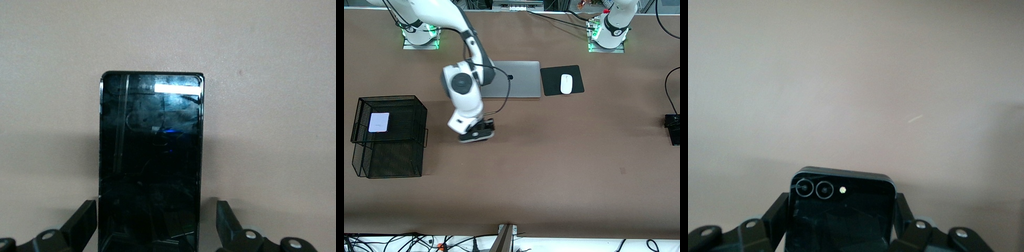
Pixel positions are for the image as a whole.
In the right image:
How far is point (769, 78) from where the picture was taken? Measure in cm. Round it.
29 cm
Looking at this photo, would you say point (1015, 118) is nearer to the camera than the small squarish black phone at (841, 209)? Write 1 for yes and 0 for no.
0
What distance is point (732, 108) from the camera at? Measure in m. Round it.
0.28 m
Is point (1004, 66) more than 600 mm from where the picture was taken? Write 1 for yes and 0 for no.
0
